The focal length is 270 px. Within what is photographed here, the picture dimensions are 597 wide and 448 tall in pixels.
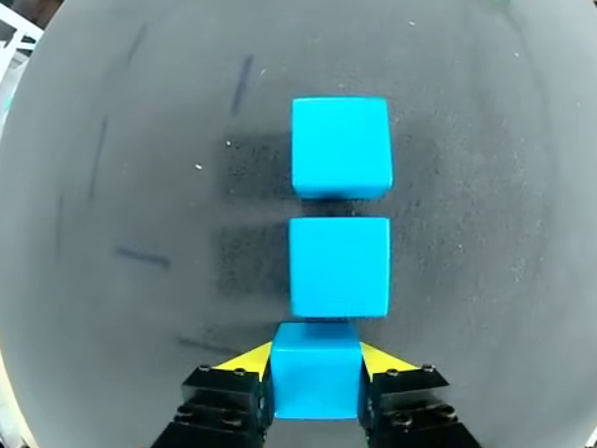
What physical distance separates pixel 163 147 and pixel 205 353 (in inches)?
3.92

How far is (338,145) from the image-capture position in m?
0.080

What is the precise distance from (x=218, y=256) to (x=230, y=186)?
0.030 meters

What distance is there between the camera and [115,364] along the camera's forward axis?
11.7 cm

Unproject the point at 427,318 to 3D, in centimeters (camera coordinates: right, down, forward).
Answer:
(5.6, 4.1, 10.4)

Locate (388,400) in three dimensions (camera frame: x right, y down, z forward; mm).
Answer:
(24, 47, 58)

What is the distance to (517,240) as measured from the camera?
101 millimetres

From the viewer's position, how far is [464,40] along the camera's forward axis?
0.346 feet

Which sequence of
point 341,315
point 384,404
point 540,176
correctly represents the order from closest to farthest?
point 384,404
point 341,315
point 540,176

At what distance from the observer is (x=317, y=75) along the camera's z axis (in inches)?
4.38

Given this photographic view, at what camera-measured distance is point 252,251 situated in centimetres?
11.2

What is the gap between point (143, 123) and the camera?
11.8 cm

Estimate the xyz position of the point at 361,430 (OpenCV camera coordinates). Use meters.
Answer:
(0.030, 0.103, 0.105)

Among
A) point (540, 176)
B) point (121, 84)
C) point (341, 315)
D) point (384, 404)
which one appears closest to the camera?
point (384, 404)

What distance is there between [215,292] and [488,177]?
0.135 m

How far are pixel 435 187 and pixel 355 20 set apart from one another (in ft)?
0.317

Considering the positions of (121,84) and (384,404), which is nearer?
(384,404)

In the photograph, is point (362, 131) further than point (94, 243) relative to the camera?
No

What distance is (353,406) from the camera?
0.079 m

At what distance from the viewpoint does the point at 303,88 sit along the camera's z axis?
112mm

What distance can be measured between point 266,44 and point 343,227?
0.102 metres

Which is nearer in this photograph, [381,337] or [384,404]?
[384,404]

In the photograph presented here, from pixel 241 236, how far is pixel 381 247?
5.9 centimetres
